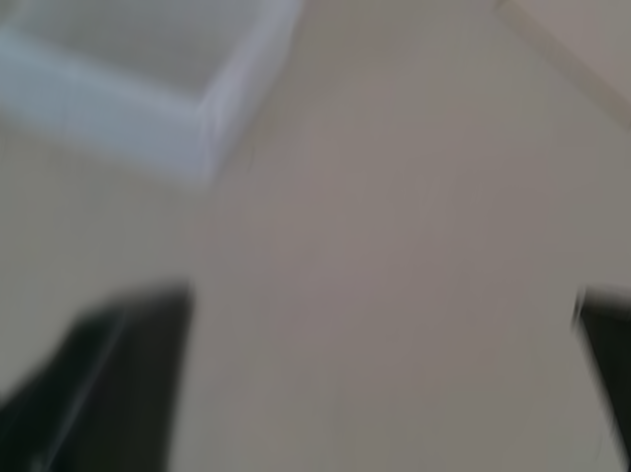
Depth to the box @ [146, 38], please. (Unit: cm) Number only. 29.0
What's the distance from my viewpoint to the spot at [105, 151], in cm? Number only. 25.0
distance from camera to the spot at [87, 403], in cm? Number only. 6.5
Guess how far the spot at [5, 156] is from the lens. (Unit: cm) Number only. 24.2
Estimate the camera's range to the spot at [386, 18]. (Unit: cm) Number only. 32.4
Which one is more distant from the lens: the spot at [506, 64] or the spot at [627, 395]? spot at [506, 64]
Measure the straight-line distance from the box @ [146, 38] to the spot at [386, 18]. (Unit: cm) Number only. 12.1
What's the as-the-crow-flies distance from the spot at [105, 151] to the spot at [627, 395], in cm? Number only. 21.3
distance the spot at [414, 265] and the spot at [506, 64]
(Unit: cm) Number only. 13.9
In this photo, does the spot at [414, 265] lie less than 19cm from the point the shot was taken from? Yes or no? no
